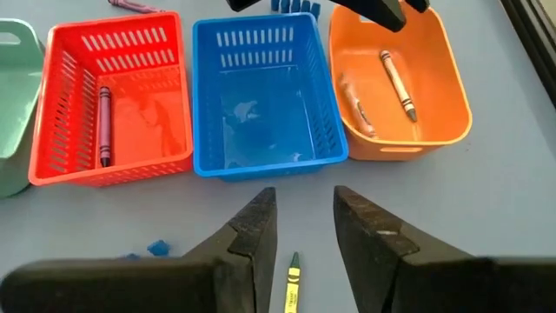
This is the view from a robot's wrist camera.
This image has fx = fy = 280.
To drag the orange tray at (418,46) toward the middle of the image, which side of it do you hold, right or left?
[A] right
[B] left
[B] left
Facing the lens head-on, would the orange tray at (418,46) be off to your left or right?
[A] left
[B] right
[A] left
